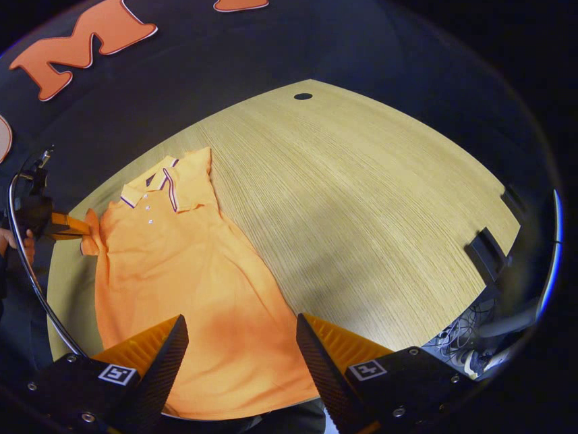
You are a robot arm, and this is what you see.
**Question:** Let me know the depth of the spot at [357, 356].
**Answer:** Approximately 85 mm.

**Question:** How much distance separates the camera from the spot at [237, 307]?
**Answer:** The camera is 235 mm from the spot at [237, 307].

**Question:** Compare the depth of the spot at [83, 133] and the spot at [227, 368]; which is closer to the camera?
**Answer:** I'd say the spot at [227, 368].

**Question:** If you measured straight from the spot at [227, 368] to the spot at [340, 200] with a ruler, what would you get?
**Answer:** Around 290 mm, point to point.

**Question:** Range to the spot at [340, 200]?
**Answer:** Maybe 304 mm.

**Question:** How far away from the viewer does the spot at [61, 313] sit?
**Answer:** Maybe 244 mm.

